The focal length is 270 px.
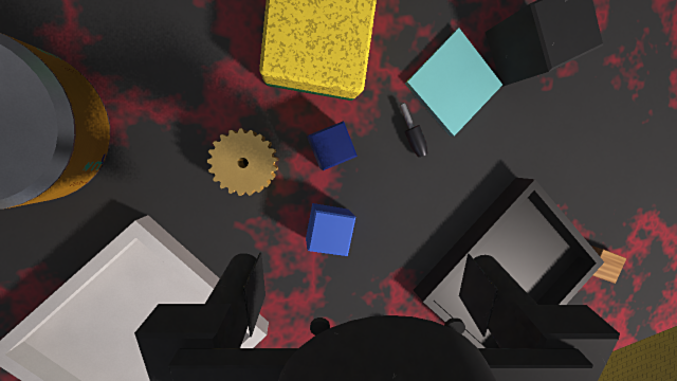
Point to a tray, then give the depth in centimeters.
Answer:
(519, 250), 21.6 centimeters

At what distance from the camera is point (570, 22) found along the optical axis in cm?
15.8

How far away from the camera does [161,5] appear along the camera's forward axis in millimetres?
158

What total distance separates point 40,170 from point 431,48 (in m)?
0.229

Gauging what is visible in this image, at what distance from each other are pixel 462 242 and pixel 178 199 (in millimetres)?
200

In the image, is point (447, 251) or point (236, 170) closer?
point (236, 170)

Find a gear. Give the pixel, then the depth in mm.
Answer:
[232, 163], 157 mm

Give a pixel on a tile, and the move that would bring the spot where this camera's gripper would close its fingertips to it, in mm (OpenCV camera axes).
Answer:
[454, 83], offset (68, -111, 65)

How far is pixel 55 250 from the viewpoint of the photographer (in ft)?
0.543

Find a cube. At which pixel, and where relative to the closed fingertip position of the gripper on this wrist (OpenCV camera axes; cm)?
[332, 145], offset (-1.5, -6.4, 4.0)

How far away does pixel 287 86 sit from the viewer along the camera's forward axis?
0.542 feet

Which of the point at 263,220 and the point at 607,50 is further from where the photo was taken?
the point at 607,50

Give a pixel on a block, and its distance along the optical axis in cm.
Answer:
[329, 230], 16.5 cm

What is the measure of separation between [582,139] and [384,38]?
0.578ft

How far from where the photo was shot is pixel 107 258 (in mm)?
158

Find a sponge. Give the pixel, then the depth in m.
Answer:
[317,46], 0.148 m

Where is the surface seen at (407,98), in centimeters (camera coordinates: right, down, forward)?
(4.8, -6.3, 18.8)

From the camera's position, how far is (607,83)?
0.696 ft

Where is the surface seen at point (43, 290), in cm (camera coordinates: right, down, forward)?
(-18.1, 6.1, 16.7)

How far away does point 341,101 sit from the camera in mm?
181

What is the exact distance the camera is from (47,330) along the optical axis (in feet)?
0.551

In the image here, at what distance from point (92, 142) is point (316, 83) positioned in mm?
124

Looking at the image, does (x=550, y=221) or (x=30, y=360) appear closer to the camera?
(x=30, y=360)
